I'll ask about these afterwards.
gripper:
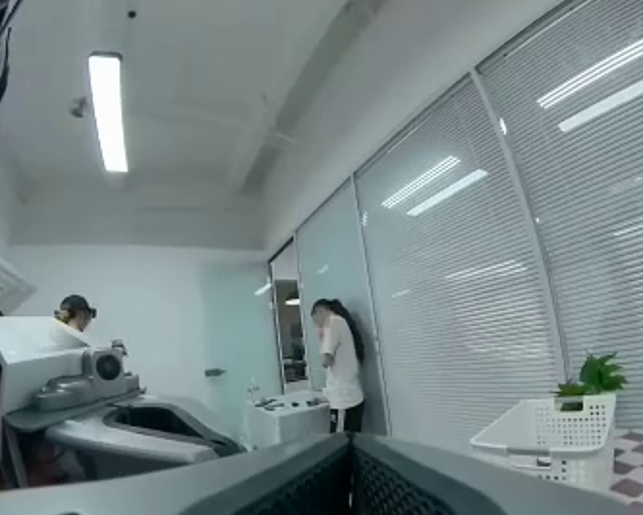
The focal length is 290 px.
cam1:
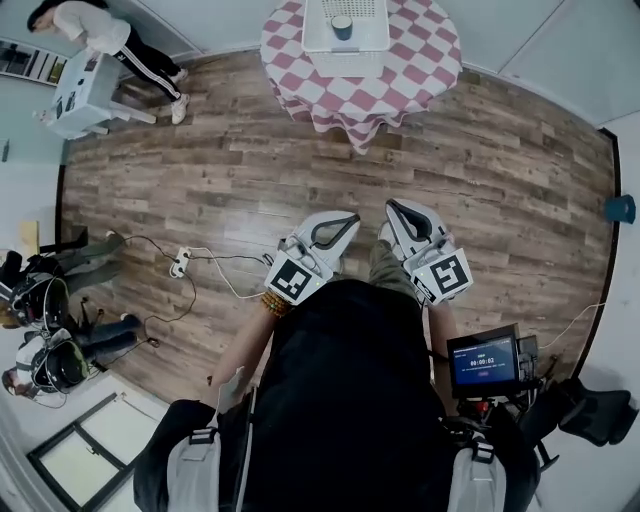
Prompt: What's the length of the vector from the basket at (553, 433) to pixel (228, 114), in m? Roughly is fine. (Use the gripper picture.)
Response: 3.3

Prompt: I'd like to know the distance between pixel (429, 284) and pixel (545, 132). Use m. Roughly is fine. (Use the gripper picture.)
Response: 0.9

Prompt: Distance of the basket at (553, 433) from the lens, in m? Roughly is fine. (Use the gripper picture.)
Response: 0.5

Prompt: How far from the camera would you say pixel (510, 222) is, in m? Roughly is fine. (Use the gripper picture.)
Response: 1.0

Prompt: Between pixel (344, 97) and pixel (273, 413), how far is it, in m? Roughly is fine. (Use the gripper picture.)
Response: 2.4

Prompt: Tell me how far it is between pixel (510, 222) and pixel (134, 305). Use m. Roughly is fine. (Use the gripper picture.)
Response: 3.4

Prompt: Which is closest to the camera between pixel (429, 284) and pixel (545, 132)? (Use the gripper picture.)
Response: pixel (545, 132)

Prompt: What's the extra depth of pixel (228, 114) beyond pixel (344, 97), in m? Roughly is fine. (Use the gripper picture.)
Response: 0.6

